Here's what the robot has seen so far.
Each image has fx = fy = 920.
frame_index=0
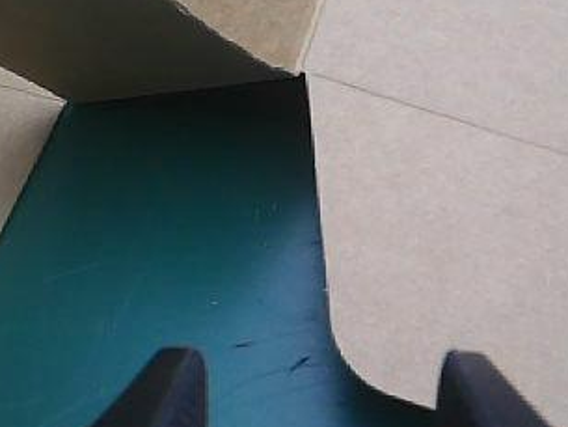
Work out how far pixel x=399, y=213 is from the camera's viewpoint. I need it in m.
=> 0.268
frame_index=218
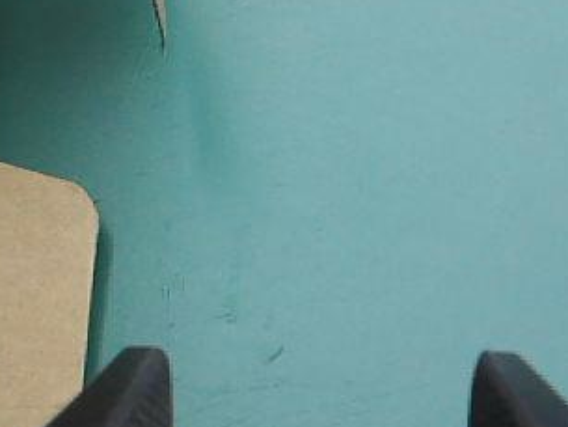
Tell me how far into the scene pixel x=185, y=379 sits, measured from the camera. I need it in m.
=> 0.328
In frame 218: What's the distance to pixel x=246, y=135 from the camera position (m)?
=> 0.360
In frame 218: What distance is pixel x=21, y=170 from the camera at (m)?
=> 0.353
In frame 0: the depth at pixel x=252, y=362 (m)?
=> 0.287
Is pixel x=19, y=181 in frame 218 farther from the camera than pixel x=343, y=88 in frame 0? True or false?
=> true
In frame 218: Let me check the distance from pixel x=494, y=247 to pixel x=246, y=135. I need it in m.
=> 0.104
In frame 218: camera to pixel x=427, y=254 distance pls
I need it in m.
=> 0.333
